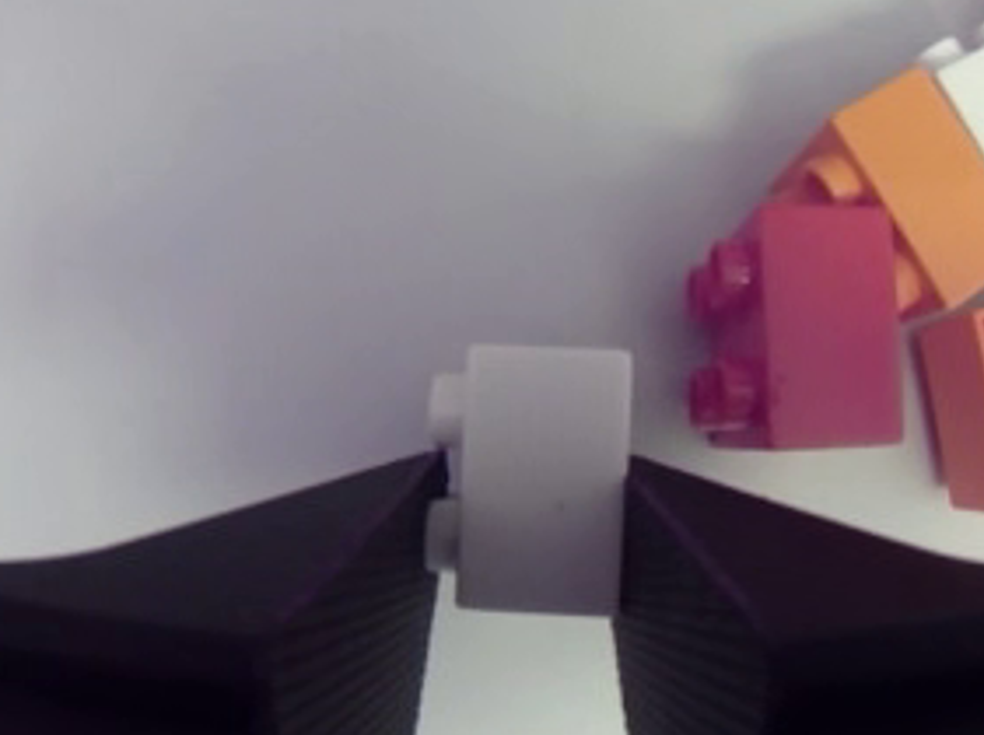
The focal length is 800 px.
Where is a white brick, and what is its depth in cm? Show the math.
Pixel: (537, 477)
Opposite edges: (524, 612), (532, 346)
Size in pixels = √((532 − 524)² + (612 − 346)²) = 266 px
Physical size ≈ 3.1 cm
Depth = focal length × physical size / size in pixels = 800 × 3.1 / 266 = 9.3 cm
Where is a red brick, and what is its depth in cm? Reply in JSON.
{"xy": [793, 320], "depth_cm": 9.6}
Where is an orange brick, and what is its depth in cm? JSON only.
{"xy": [933, 180], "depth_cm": 10.0}
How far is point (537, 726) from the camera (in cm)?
11.3
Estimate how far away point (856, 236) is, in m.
0.098
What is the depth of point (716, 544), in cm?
6.1
